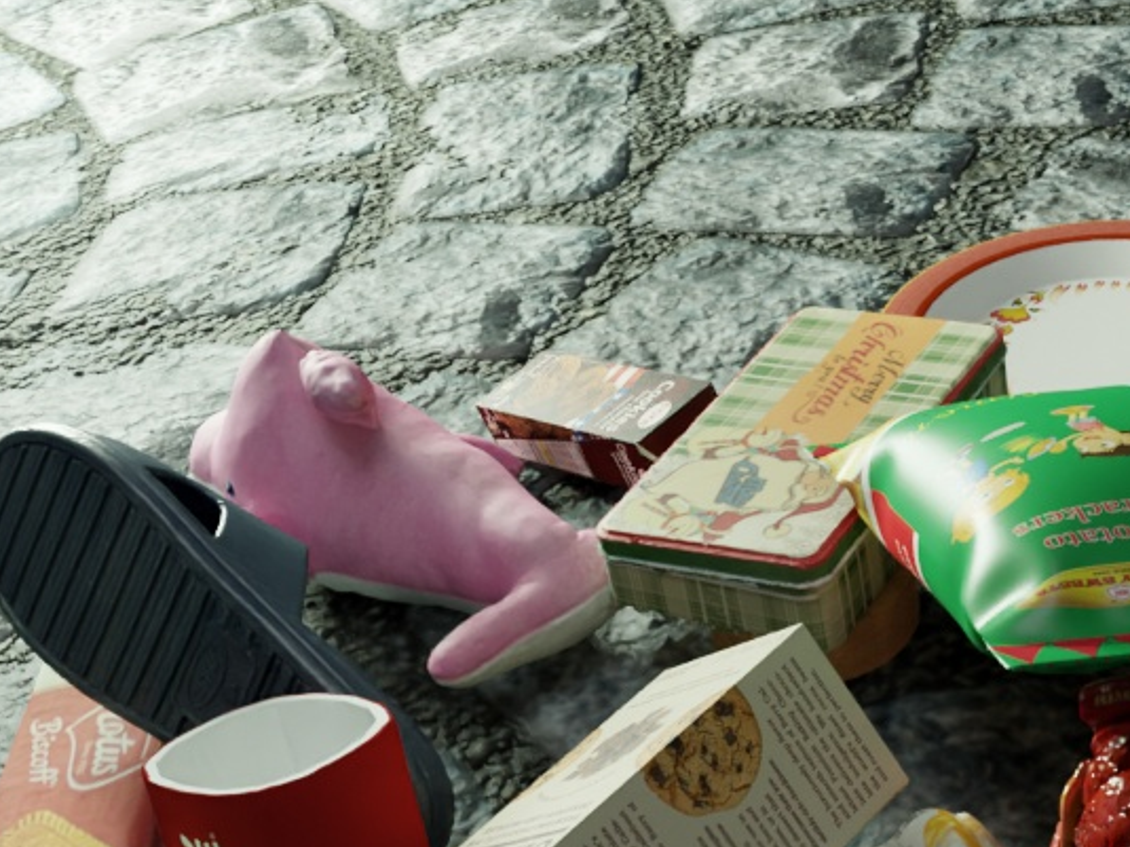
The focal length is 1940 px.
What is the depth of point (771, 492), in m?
0.839
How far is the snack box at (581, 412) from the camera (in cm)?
95.8
